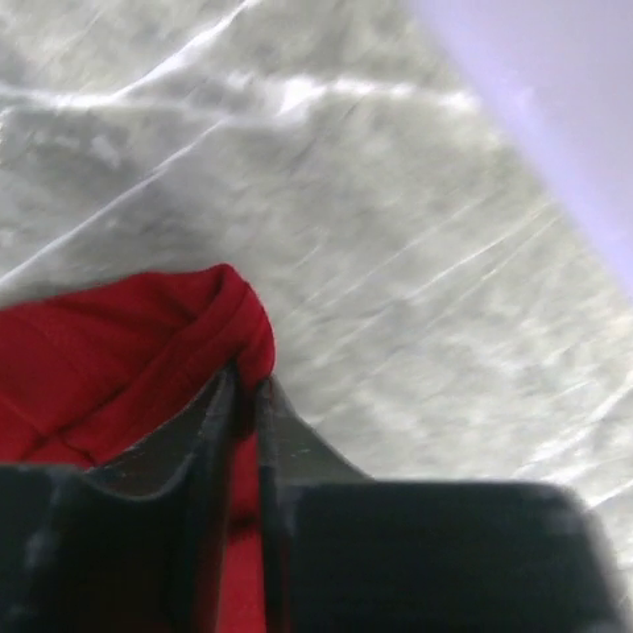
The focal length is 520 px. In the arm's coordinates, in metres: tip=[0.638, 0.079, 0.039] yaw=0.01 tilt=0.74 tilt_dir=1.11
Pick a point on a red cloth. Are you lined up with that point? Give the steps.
Red cloth: at (65, 379)
Spot straight below the gripper: (235, 369)
Gap right in the image ≈ -0.048 m
Gap up in the image ≈ 0.002 m
Image right, in the arm's axes = (cos(yaw), sin(yaw)) = (cos(0.01), sin(0.01)) = (1.000, 0.010)
Image up, in the arm's axes = (-sin(yaw), cos(yaw)) = (-0.010, 1.000)
Move = gap right × image right + gap up × image up = -0.048 × (1.000, 0.010) + 0.002 × (-0.010, 1.000) = (-0.048, 0.002) m
Target = tip + move = (0.638, 0.079) + (-0.048, 0.002) = (0.590, 0.081) m
Distance to move = √((-0.048)² + 0.002²) = 0.048 m
Lined up (within 0.02 m)? 0.048 ≥ 0.02, so no
